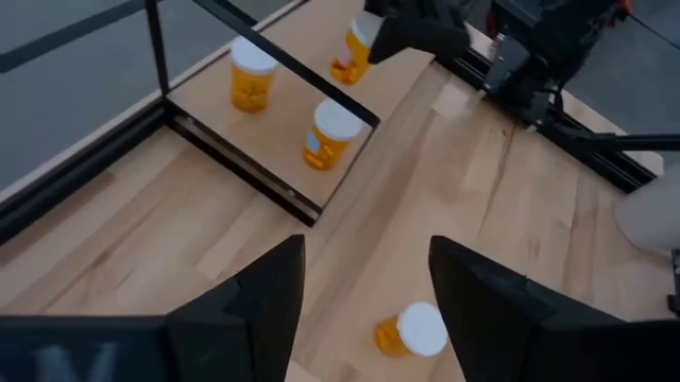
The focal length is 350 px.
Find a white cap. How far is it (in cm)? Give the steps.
Position in the image: (421, 328)
Endpoints: (412, 305), (431, 354)
Size in the image = sqrt((431 - 412)^2 + (354 - 305)^2) = 53 px
Physical size ≈ 4.3 cm
Distance from the camera = focal length * physical size / size in the image = 350 * 4.3 / 53 = 28.4 cm
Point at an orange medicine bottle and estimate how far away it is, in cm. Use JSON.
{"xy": [351, 64], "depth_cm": 36.2}
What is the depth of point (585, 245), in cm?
51.6
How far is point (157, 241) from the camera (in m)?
0.322
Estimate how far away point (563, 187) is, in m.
0.564
